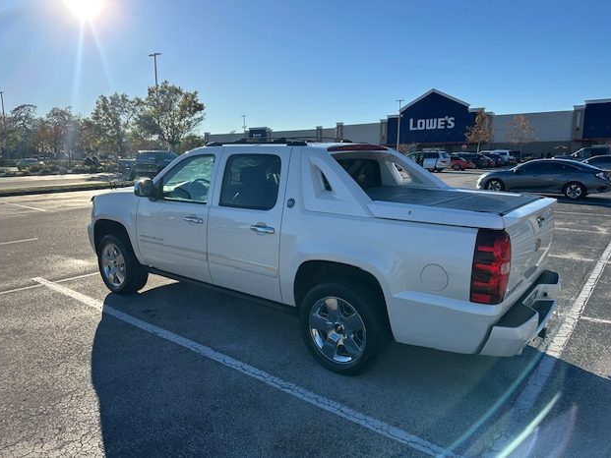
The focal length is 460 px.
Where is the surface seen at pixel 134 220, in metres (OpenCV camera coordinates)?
(-1.92, -0.09, 5.11)

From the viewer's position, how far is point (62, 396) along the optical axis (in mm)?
3340

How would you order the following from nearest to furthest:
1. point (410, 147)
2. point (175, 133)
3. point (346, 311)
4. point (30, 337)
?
point (346, 311)
point (30, 337)
point (175, 133)
point (410, 147)

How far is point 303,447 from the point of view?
2.77m

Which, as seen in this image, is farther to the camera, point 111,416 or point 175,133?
point 175,133

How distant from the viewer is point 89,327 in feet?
15.0

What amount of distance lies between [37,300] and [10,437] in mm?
2897

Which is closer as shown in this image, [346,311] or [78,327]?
[346,311]

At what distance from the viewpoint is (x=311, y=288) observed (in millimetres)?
3817

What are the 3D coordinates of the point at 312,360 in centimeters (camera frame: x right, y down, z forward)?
(6, 112, 390)

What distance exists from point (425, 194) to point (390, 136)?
60.7 m

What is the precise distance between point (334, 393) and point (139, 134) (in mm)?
44444

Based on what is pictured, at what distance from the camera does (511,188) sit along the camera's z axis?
54.5 feet

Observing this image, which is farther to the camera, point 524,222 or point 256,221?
point 256,221

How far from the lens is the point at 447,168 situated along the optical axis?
132 ft

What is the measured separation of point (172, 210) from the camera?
4.67 m

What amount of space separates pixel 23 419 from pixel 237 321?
2.07 meters

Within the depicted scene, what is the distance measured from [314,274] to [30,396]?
2299mm

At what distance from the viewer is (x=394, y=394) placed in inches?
132

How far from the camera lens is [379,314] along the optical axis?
3.36 m

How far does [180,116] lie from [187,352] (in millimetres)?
39596

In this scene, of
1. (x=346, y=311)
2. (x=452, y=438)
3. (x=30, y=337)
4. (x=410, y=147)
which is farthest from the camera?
(x=410, y=147)

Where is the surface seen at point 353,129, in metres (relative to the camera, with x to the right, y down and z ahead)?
(7.07, -14.64, 66.88)
